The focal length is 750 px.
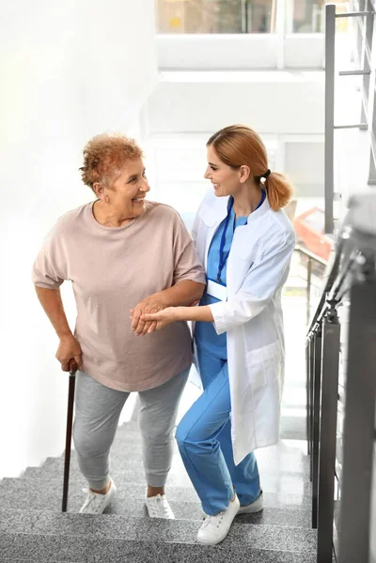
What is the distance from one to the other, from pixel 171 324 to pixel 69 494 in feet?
4.26

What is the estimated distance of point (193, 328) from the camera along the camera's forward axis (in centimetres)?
275

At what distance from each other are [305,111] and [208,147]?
526 centimetres

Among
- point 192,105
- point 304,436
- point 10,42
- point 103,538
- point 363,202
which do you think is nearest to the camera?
point 363,202

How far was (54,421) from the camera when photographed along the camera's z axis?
4.42 m

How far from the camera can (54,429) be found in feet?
14.5

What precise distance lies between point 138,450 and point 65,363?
6.99 feet

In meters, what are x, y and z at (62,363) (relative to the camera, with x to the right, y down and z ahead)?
(-0.45, 0.29, 2.68)

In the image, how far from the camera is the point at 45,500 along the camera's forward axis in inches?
125

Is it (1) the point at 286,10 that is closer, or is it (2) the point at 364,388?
(2) the point at 364,388

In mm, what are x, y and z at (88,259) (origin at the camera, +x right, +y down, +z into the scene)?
(-331, -74, 2500)

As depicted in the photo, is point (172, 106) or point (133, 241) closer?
point (133, 241)

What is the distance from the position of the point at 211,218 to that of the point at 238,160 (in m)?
0.28

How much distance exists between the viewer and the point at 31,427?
3949 millimetres

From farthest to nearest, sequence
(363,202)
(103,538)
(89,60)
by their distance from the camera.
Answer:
(89,60) > (103,538) > (363,202)

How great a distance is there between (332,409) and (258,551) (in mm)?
601

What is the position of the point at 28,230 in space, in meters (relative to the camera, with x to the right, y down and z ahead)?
(-0.78, -0.25, 3.68)

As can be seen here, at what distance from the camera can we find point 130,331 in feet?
8.45

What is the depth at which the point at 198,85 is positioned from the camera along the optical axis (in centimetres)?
751

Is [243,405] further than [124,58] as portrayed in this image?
No

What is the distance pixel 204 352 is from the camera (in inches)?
104

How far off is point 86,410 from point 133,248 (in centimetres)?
64

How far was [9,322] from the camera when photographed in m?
3.44
